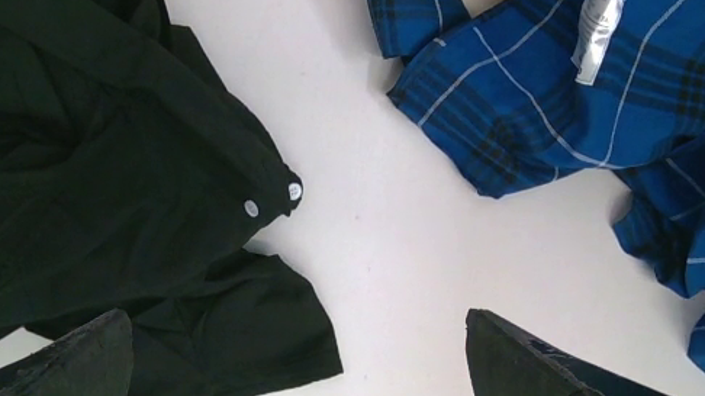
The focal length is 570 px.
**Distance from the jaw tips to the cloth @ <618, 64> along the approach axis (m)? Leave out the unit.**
0.251

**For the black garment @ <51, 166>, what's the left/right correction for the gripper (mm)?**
left: 122

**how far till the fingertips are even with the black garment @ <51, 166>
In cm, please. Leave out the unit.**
13.0

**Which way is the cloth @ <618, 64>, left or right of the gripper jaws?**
right

